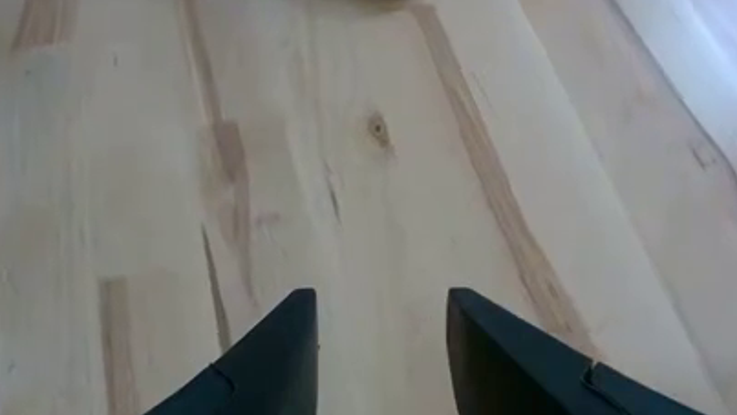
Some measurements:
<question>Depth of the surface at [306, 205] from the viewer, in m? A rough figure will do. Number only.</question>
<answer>0.25</answer>
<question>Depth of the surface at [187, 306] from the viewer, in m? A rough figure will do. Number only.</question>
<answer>0.23</answer>
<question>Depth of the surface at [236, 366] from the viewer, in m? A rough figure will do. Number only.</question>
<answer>0.07</answer>
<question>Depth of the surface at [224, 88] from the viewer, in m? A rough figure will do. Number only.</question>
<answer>0.28</answer>
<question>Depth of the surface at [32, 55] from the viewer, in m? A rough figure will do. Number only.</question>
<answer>0.28</answer>
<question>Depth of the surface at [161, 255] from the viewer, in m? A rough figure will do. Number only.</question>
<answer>0.24</answer>
